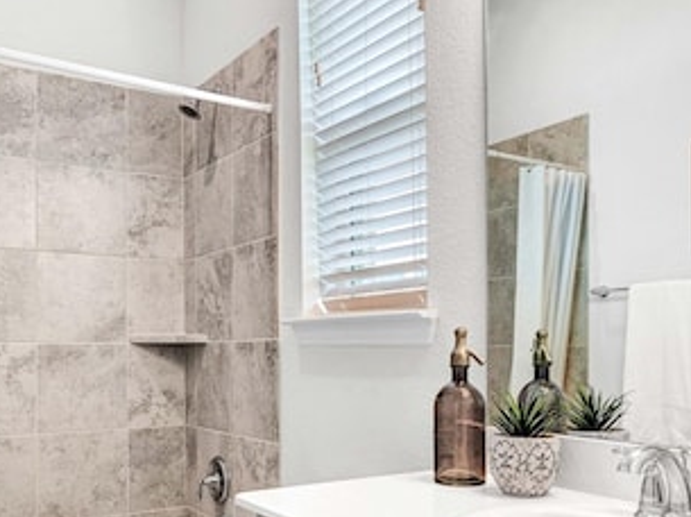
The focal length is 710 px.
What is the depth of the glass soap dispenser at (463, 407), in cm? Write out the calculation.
Edge pixels: (460, 327), (459, 486)
Actual size: about 31.6 cm
Size in the image = sqrt((460 - 459)^2 + (486 - 327)^2) = 159 px
Distance from the camera = focal length * actual size / size in the image = 710 * 31.6 / 159 = 141.1 cm
